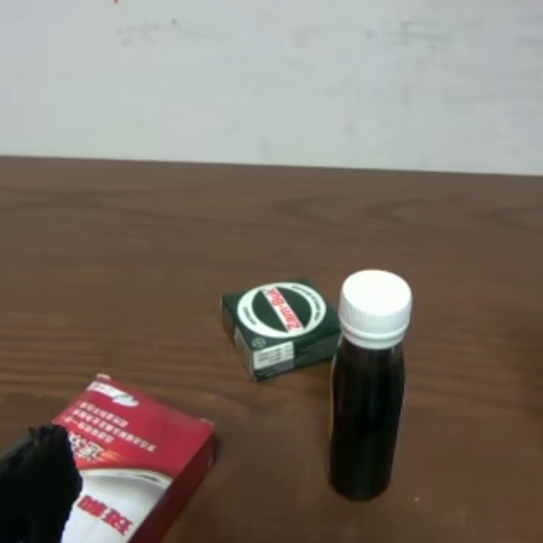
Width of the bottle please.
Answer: 0.031 meters
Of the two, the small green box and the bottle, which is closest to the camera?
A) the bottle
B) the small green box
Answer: A)
